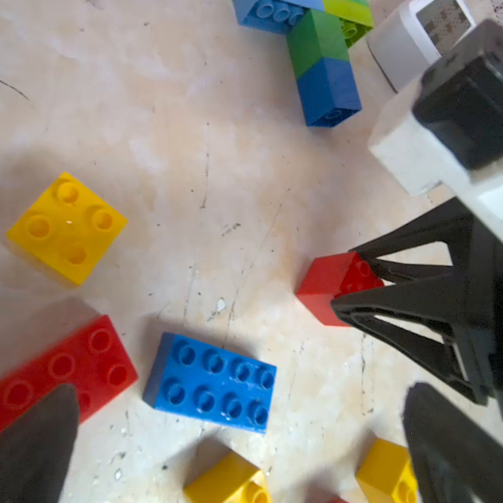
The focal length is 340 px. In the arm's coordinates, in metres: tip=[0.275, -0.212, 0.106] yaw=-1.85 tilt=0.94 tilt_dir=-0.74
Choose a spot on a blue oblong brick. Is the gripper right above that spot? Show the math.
Blue oblong brick: at (211, 381)
Spot straight below the gripper: (152, 377)
Offset right in the picture ~ 0.029 m
Offset up in the picture ~ -0.002 m
Picture right, in the arm's axes = (cos(yaw), sin(yaw)) = (cos(-1.85), sin(-1.85)) = (-0.276, -0.961)
Picture up, in the arm's axes = (-sin(yaw), cos(yaw)) = (0.961, -0.276)
Move = offset right * picture right + offset up * picture up = 0.029 * (-0.276, -0.961) + (-0.002) * (0.961, -0.276) = (-0.010, -0.027) m
Target = tip + move = (0.275, -0.212) + (-0.010, -0.027) = (0.265, -0.239) m
Length of the move = sqrt((-0.010)**2 + (-0.027)**2) = 0.029 m
Lined up (within 0.02 m)? 0.029 >= 0.02, so no
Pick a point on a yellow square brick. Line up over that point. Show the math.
Yellow square brick: at (67, 227)
Spot straight below the gripper: (152, 377)
Offset right in the picture ~ -0.047 m
Offset up in the picture ~ 0.055 m
Picture right, in the arm's axes = (cos(yaw), sin(yaw)) = (cos(-1.85), sin(-1.85)) = (-0.276, -0.961)
Picture up, in the arm's axes = (-sin(yaw), cos(yaw)) = (0.961, -0.276)
Move = offset right * picture right + offset up * picture up = -0.047 * (-0.276, -0.961) + 0.055 * (0.961, -0.276) = (0.066, 0.030) m
Target = tip + move = (0.275, -0.212) + (0.066, 0.030) = (0.341, -0.182) m
Length of the move = sqrt(0.066**2 + 0.030**2) = 0.072 m
Lined up to begin with (within 0.02 m)? 0.072 >= 0.02, so no
